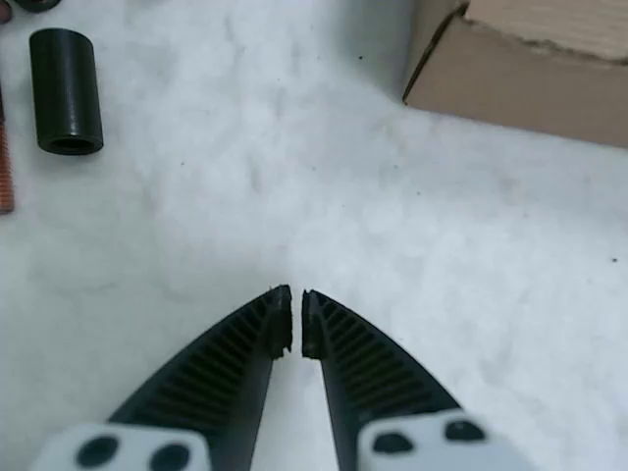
Q1. Between pixel <418, 35> and pixel <22, 454>, how far is it? Answer in centimetres. Answer in JSON.
A1. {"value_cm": 18.6}

Q2. what is distance of pixel <59, 67> to the camera
Answer in centimetres. Answer in JSON.
A2. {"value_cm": 13.5}

Q3. Where along the depth axis is the sleeve, counting from the camera? Answer in centimetres. Answer in JSON.
A3. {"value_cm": 13.5}

